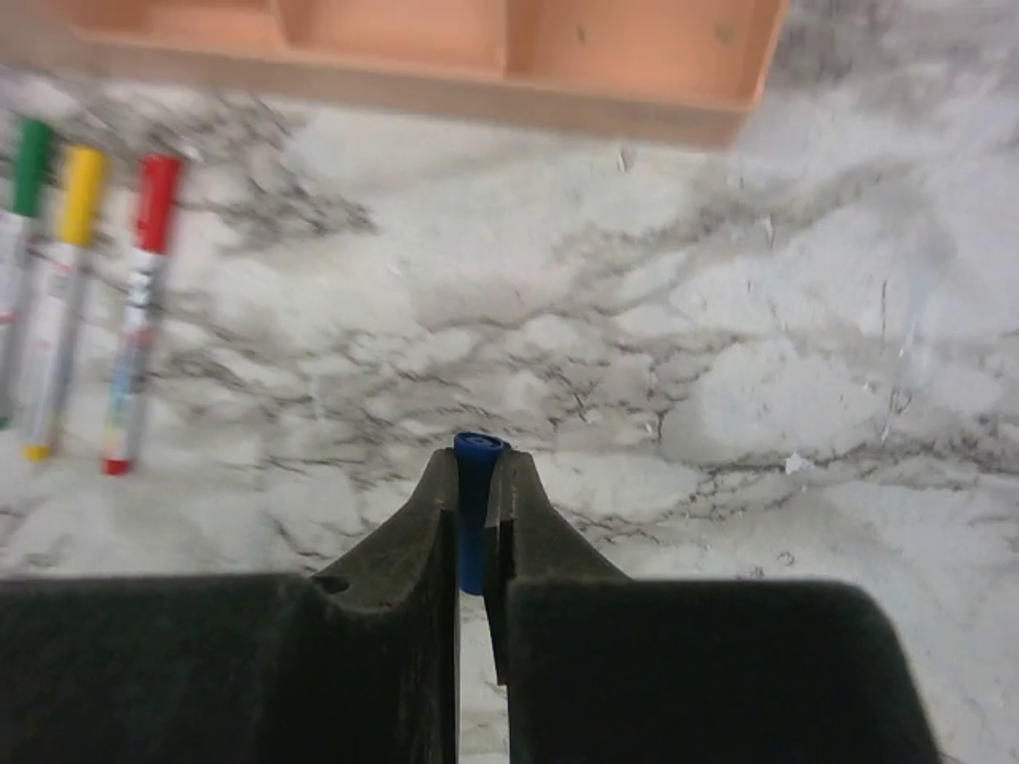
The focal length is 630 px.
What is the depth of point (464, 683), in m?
0.097
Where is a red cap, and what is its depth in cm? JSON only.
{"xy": [161, 171], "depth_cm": 26.0}
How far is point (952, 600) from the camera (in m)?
0.230
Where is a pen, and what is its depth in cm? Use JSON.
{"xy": [54, 341], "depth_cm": 27.4}
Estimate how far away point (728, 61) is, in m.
0.229
